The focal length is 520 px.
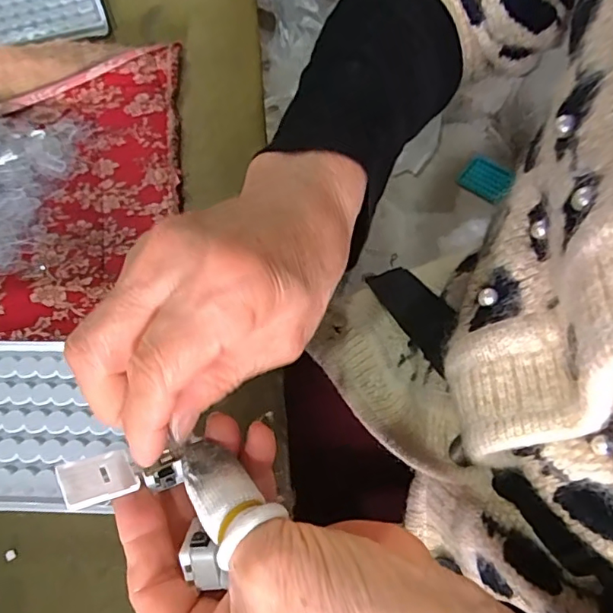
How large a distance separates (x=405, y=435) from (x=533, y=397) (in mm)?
132

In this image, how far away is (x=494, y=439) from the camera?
20.6 centimetres

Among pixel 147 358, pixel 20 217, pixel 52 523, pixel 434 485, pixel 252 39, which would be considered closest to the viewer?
pixel 147 358

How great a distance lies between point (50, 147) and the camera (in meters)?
0.362

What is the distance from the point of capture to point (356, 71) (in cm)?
27.2

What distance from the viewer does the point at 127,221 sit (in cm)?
33.8

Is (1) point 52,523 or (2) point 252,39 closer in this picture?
(1) point 52,523

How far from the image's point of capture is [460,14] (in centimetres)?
31.7

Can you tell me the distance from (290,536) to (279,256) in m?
0.092

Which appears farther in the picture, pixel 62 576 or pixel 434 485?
pixel 434 485

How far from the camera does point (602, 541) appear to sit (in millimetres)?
202

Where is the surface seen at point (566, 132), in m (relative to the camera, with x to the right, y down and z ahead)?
(0.093, -0.061, 0.210)

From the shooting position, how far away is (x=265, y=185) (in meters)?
0.227

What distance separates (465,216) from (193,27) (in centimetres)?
99.0

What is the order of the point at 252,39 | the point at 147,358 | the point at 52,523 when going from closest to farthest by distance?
the point at 147,358, the point at 52,523, the point at 252,39

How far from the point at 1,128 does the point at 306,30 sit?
3.876 ft

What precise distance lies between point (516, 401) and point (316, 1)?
1444 millimetres

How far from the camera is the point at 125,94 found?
39.1 cm

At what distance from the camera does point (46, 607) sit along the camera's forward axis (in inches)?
8.93

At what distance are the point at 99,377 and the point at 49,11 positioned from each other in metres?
0.393

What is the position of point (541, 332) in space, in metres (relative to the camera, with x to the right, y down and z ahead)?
(0.092, 0.012, 0.217)

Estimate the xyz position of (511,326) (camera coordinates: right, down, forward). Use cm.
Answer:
(8.3, 1.0, 22.2)

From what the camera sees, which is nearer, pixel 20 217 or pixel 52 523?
pixel 52 523
